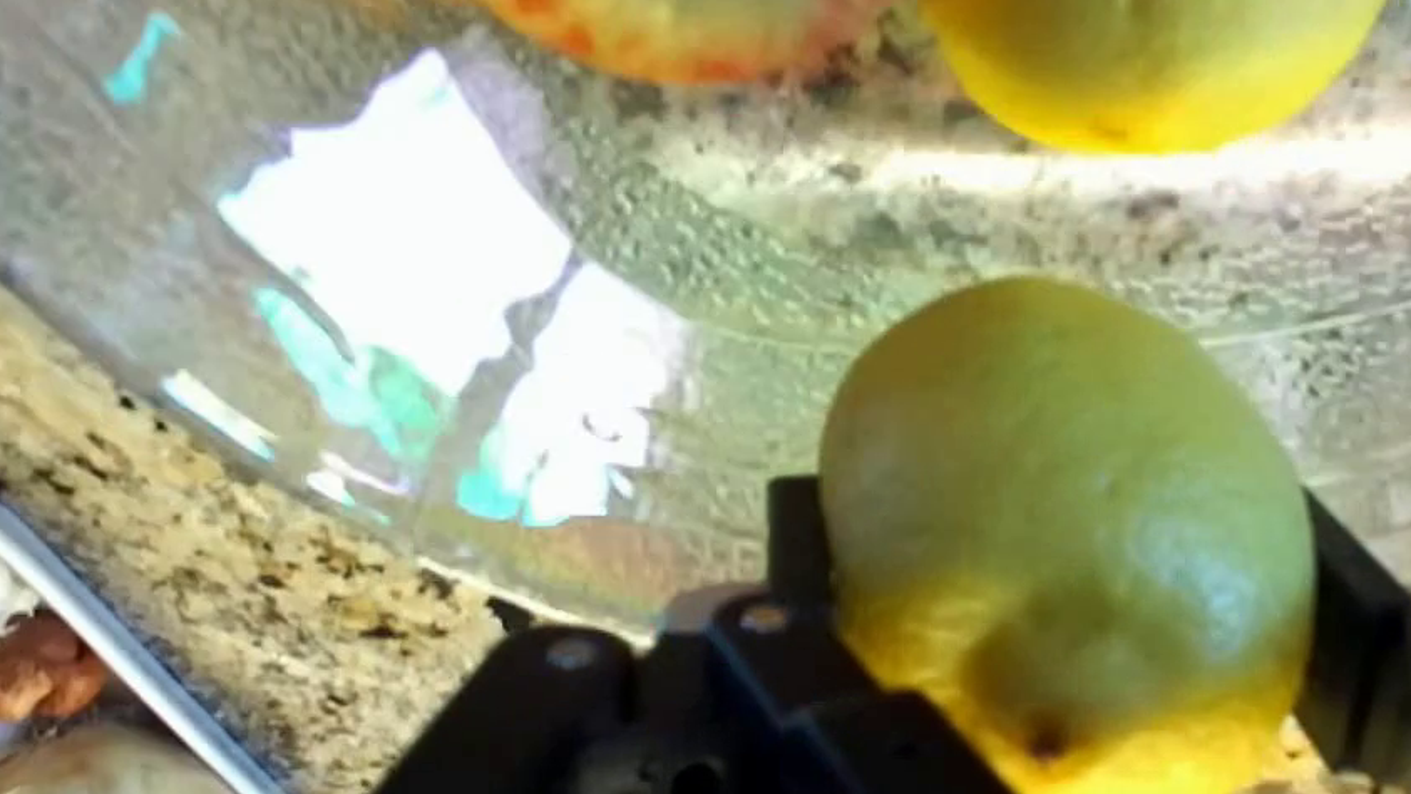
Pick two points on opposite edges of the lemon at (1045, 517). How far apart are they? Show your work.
Real size ~ 6.2 cm
Edge pixels: (856, 362), (1284, 714)
Size in the image = sqrt((1284 - 856)**2 + (714 - 362)**2) = 554 px
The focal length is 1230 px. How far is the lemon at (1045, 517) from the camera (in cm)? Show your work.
Distance from the camera = focal length * real size / size in the image = 1230 * 6.2 / 554 = 13.8 cm
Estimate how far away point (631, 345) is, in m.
0.250
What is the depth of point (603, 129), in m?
0.235
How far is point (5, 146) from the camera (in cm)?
16.1
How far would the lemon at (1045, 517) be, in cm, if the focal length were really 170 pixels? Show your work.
Distance from the camera = focal length * real size / size in the image = 170 * 6.2 / 554 = 1.9 cm
